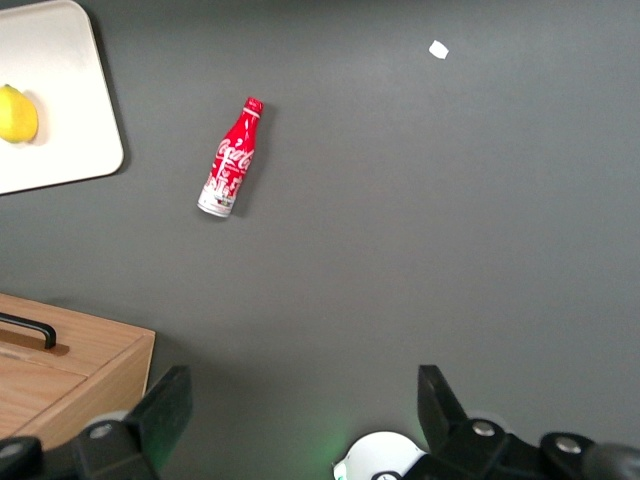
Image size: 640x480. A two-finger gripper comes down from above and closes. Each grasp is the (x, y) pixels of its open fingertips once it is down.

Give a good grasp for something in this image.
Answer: [[215, 148], [256, 165]]

